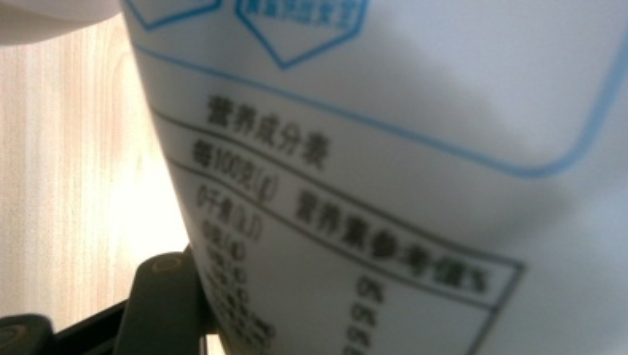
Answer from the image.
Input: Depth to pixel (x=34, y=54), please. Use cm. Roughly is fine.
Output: Maybe 15 cm.
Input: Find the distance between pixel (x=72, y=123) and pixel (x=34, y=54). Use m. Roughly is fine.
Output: Straight line: 0.03 m.
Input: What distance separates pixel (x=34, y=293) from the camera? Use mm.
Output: Pixel (x=34, y=293) sits about 133 mm away.
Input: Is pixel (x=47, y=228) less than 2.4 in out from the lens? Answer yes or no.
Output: No.
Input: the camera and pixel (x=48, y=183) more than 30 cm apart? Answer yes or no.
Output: No.
